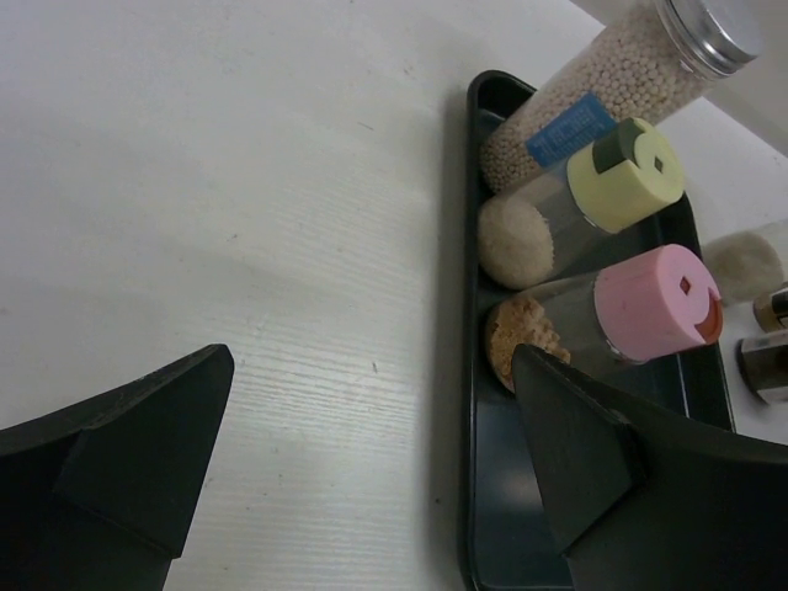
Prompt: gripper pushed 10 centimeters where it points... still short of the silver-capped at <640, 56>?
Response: Yes

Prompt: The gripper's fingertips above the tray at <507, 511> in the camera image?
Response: Yes

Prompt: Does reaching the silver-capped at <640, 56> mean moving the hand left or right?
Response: right

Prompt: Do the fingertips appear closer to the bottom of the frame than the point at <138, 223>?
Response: Yes

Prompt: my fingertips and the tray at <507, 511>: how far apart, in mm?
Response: 159

